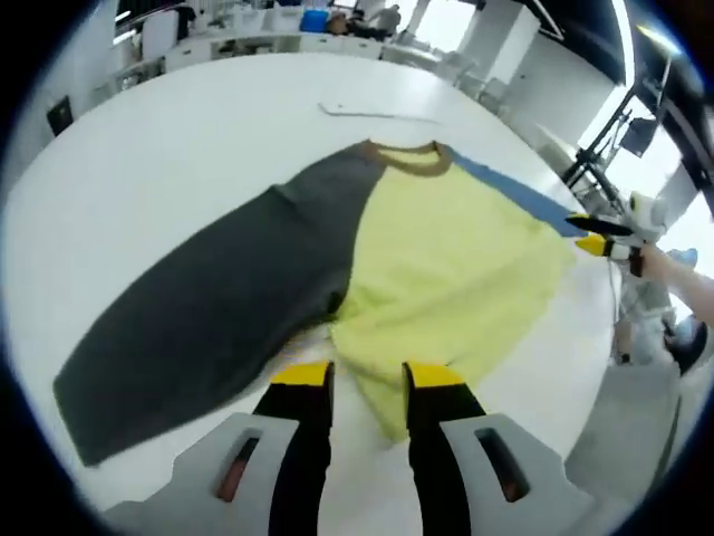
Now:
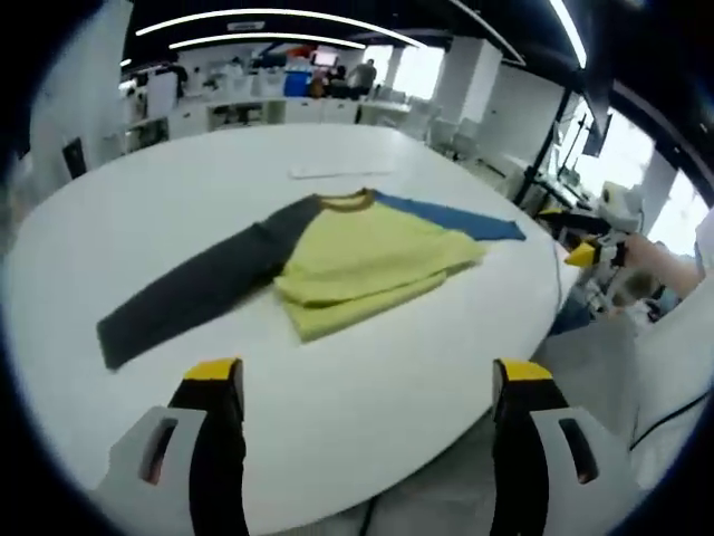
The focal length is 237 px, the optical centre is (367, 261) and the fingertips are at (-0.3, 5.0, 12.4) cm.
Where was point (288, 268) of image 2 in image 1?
[350, 298]
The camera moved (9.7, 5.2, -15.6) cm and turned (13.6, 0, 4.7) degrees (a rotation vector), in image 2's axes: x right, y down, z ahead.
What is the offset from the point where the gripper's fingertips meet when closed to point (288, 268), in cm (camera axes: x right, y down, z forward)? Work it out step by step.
Same point in image 1: (350, 298)
Lens distortion: small
With the camera's turn undone = (350, 298) rotated by (-13.6, 0, -4.7) degrees = (355, 360)
Shift in y = 360 - 268 = 92 px
Pixels from centre = 360 - 261 = 99 px
Depth = (focal length * move down - pixels from centre * move ahead) / shift = (237 * 5.2 - 99 * (-15.6)) / 92 = (1232.4 - (-1544.4)) / 92 = 2776.8 / 92 = 30.2 cm
Right of the camera: about -10.4 cm
Down from the camera: about 0.9 cm
From the fingertips = (right, down, depth) - fingertips = (-10.4, 0.9, 30.2) - (-0.3, 5.0, 12.4) = (-10.1, -4.1, 17.8) cm
Between the fingers? no
